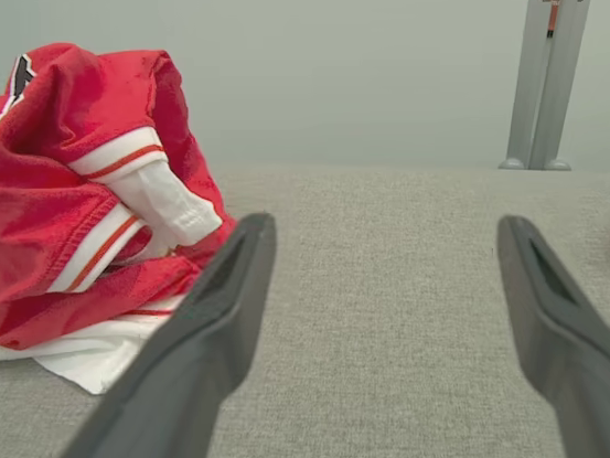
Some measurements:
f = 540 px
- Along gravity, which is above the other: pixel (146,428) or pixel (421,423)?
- Pixel (146,428).
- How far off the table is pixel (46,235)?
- 7.3 cm.
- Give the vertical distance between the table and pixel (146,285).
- 3.0 cm.
